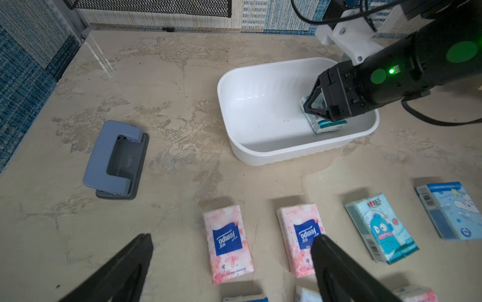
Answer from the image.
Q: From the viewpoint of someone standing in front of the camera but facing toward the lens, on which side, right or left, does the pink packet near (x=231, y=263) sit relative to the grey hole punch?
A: left
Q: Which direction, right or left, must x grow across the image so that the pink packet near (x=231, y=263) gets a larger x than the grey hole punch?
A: right
